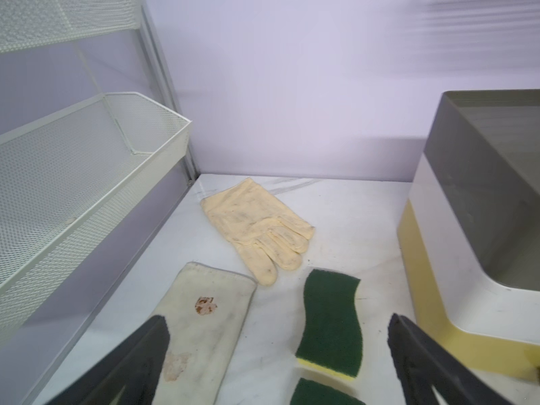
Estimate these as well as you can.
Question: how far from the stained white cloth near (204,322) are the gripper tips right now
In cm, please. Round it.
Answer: 26 centimetres.

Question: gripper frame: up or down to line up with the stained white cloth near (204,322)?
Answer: Down.

